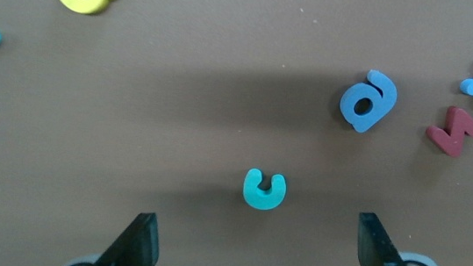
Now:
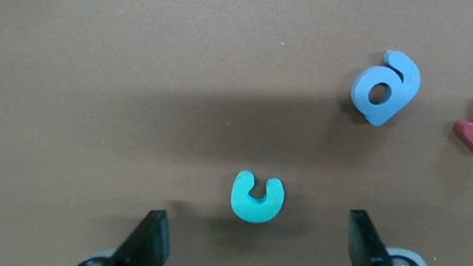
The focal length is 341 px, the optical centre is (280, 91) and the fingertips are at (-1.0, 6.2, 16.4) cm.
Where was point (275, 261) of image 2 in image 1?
[280, 239]
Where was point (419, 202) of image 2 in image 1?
[396, 192]
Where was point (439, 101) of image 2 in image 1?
[413, 110]
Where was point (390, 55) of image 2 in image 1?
[371, 75]
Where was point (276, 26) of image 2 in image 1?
[278, 52]
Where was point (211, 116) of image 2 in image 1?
[225, 126]
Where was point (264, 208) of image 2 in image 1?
[270, 198]
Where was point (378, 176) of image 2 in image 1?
[363, 172]
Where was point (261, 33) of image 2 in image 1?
[266, 58]
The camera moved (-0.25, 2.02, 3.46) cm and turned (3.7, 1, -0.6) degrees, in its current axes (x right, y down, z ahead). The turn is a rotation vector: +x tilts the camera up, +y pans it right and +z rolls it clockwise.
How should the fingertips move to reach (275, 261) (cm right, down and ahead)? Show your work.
Same point in image 1: (280, 239)
Lens distortion: small
With the camera's turn undone = (280, 239) rotated by (-3.7, -1, 0.6) degrees = (272, 266)
Disparity in y = 266 - 261 = 5 px, too small to triangulate
Depth ≈ 17.1 cm
Right of the camera = (x - centre x) · depth / focal length = (275 - 280) · 17.1 / 341 = -0.3 cm
Down from the camera = (y - centre y) · depth / focal length = (261 - 91) · 17.1 / 341 = 8.5 cm
Offset = (right, down, depth) - fingertips = (-0.3, 8.5, 17.1) - (-1.0, 6.2, 16.4) = (0.7, 2.3, 0.7) cm
Is that point where the fingertips would close? no
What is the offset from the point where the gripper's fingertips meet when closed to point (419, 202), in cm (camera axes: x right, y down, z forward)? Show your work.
Same point in image 1: (396, 192)
Lens distortion: small
With the camera's turn undone = (396, 192) rotated by (-3.7, -1, 0.6) degrees = (391, 217)
Disparity in x = 391 - 419 = -28 px
Pixels from centre = 391 - 280 = 111 px
Depth = (focal length · move right - pixels from centre · move ahead) / disparity = (341 · (-0.25) - 111 · 3.46) / (-28) = (-85.25 - 384.06) / (-28) = -469.31 / (-28) = 16.8 cm
Right of the camera = (x - centre x) · depth / focal length = (419 - 280) · 16.8 / 341 = 6.8 cm
Down from the camera = (y - centre y) · depth / focal length = (202 - 91) · 16.8 / 341 = 5.5 cm
Offset = (right, down, depth) - fingertips = (6.8, 5.5, 16.8) - (-1.0, 6.2, 16.4) = (7.8, -0.7, 0.4) cm
Is that point where the fingertips would close? no
